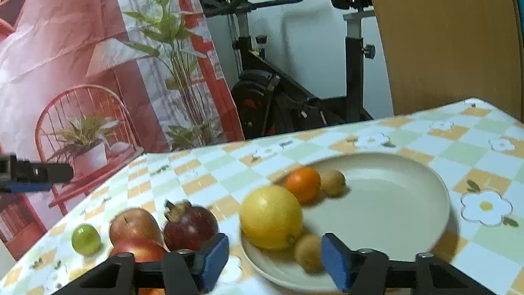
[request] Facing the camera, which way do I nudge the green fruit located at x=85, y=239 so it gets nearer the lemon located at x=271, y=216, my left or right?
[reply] Left.
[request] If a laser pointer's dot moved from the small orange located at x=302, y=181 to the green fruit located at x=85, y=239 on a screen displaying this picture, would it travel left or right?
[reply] Left.
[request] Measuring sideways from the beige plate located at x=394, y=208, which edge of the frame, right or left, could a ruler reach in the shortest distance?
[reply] Right.
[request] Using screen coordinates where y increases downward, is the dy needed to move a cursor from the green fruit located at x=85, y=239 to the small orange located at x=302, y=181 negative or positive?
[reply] Negative.
